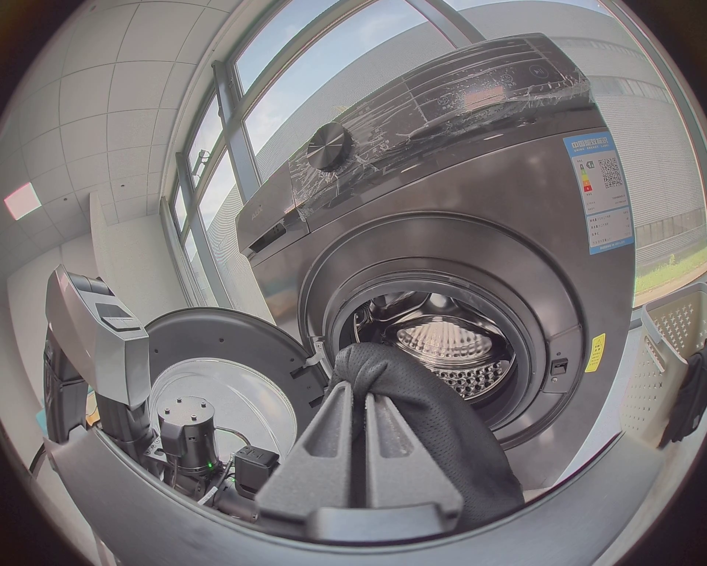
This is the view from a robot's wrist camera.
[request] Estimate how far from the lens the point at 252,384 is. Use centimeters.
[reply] 30.0
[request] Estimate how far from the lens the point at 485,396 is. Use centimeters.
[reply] 28.0
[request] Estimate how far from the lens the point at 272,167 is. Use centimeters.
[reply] 117.1
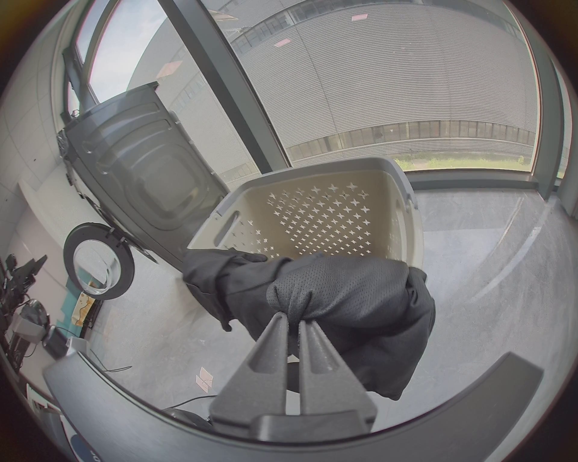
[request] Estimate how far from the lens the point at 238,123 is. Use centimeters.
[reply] 52.7
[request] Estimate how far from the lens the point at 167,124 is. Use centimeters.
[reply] 41.7
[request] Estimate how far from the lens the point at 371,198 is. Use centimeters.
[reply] 25.9
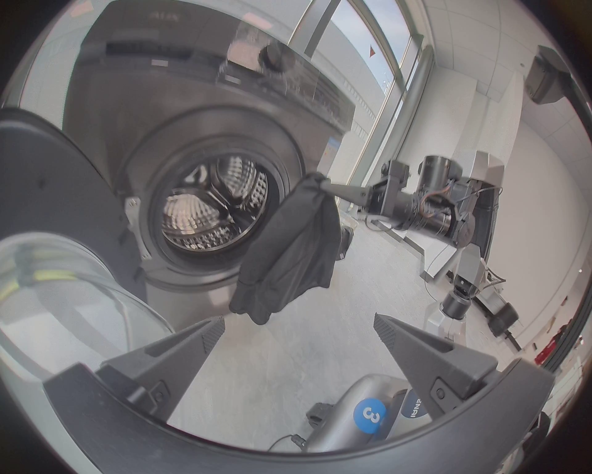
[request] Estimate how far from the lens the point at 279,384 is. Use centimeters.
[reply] 44.9
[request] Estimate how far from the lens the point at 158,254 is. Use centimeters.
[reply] 26.0
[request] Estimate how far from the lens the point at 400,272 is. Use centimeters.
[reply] 144.9
